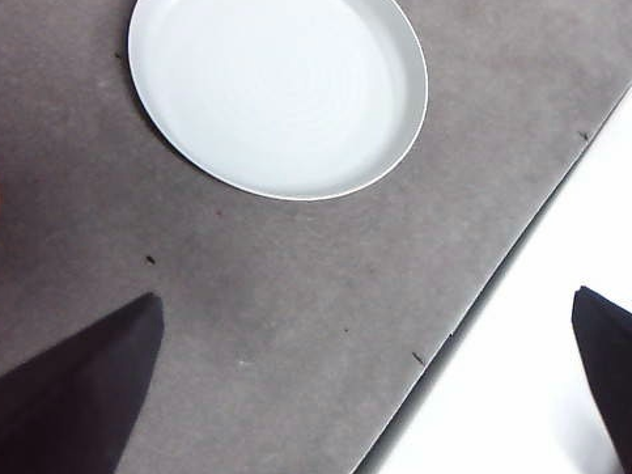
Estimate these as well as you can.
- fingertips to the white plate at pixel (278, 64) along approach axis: 27.6 cm
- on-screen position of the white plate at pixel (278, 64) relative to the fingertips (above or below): Above
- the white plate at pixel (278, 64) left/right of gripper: Left
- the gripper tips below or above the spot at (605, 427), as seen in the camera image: Above
